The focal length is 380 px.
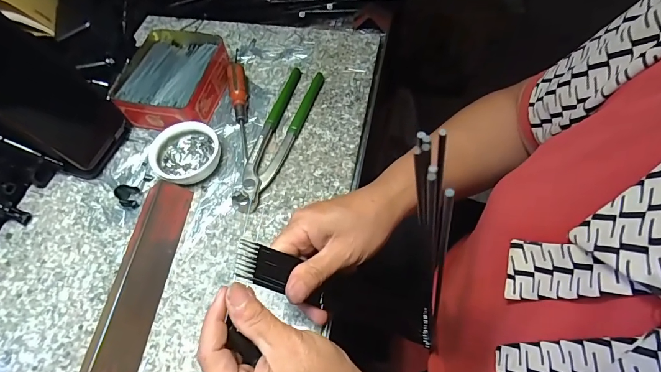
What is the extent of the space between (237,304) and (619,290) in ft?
0.70

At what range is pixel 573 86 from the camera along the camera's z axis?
0.922ft

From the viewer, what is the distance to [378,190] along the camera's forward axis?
0.31 m

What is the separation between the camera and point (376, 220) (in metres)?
0.30

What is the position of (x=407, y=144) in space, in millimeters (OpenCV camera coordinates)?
(180, -96, 881)

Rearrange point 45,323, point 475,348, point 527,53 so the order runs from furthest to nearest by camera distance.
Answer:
point 527,53 → point 45,323 → point 475,348

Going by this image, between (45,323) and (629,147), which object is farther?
(45,323)

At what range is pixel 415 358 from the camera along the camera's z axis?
527 mm

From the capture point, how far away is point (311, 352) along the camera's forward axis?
229 mm

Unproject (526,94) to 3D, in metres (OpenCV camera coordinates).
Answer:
(0.181, -0.084, 0.348)

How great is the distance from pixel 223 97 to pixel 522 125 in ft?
1.12

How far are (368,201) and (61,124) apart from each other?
326 mm

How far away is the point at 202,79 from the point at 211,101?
0.03m

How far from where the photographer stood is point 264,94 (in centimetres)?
47.6

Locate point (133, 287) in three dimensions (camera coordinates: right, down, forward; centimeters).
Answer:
(-17.8, 9.1, 34.0)

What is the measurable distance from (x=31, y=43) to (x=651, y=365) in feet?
1.75

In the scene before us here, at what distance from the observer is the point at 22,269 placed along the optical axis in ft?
1.23

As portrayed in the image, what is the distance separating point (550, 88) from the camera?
313mm

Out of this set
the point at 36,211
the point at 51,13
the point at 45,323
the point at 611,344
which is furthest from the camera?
the point at 51,13

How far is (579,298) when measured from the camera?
21.1cm

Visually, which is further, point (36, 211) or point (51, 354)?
point (36, 211)

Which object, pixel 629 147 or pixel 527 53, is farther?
pixel 527 53

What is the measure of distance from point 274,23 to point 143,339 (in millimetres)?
456
